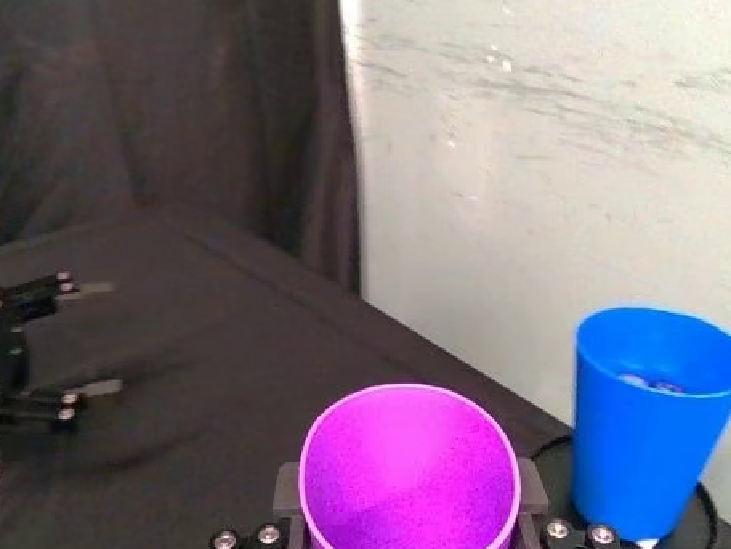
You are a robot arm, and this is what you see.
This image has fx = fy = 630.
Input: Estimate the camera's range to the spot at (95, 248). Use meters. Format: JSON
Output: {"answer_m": 0.734}
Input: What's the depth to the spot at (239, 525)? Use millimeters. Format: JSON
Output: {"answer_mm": 384}
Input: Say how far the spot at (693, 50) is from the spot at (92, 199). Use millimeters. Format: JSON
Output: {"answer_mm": 698}
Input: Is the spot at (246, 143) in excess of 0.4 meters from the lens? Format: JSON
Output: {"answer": true}
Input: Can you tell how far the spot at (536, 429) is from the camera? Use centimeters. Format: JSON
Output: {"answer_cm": 45.6}
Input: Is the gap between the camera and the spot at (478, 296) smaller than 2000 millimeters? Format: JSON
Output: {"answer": true}
